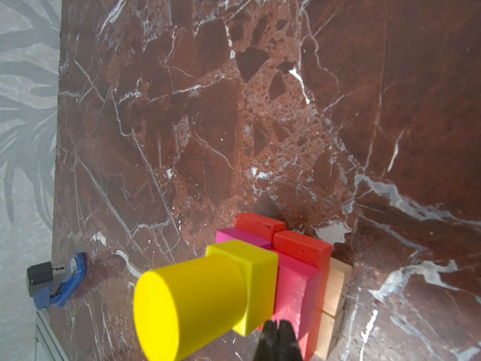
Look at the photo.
> ok so the yellow cube @ (256, 261) and the yellow cylinder @ (190, 298), which one is further away from the camera in this shot
The yellow cube.
> How long would the yellow cylinder @ (190, 298) be if I held it up to a ruler (centimetres)?
Approx. 4.1 cm.
